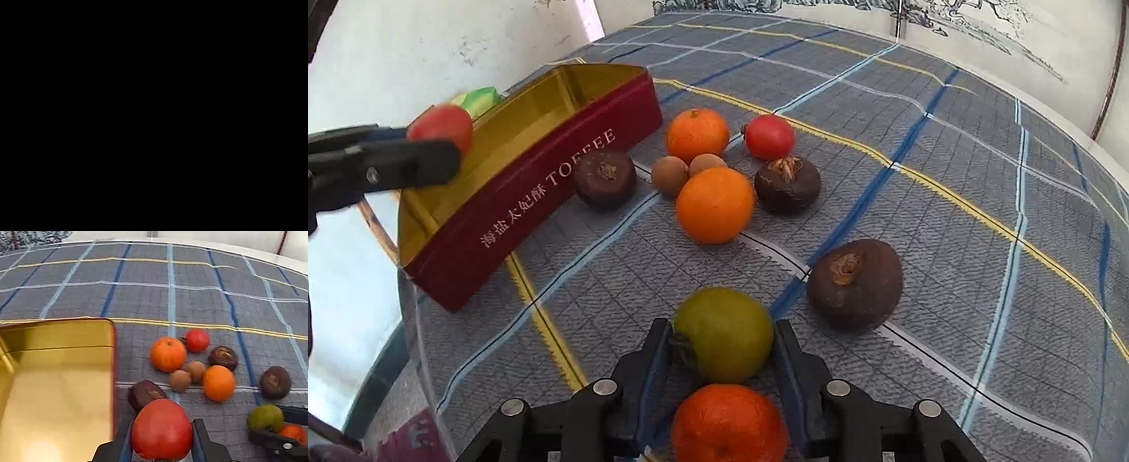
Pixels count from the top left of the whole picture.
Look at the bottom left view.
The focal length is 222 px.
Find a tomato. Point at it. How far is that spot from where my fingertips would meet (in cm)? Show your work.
Where the fingertips would meet: pixel (162, 426), depth: about 13.1 cm
Tomato: pixel (161, 429), depth: about 9.9 cm
Ahead = object depth - fingertip depth = 9.9 - 13.1 = -3.2 cm
Right of the fingertips: about -0.1 cm
Down from the fingertips: about -0.7 cm
Straight-line distance = sqrt(ahead^2 + right^2 + down^2) = sqrt((-3.2)^2 + (-0.1)^2 + (-0.7)^2) = 3.3 cm
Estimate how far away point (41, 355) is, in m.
0.265
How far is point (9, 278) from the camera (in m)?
0.399
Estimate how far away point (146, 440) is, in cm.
9.8
